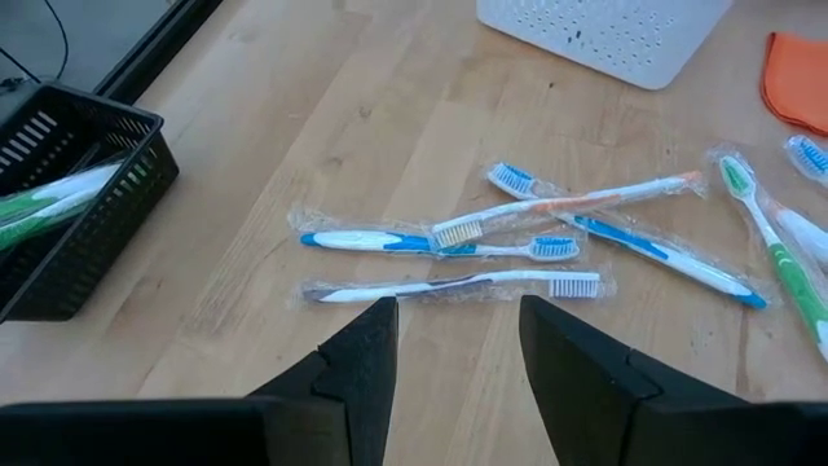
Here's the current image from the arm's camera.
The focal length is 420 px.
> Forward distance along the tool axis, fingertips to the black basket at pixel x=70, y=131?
Roughly 23.0 cm.
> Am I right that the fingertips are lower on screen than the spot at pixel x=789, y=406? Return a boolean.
False.
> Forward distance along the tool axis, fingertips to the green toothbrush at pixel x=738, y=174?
Roughly 17.7 cm.
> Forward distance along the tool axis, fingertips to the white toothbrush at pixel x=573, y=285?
Roughly 13.5 cm.
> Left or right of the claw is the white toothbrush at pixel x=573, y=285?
Right.
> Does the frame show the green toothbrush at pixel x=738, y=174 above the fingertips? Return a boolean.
True.
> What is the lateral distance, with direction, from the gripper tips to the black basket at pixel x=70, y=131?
27.8 cm to the left.
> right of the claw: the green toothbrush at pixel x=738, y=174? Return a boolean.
True
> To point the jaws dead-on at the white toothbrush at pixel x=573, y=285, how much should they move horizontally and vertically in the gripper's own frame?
8.5 cm to the right; 6.0 cm down.
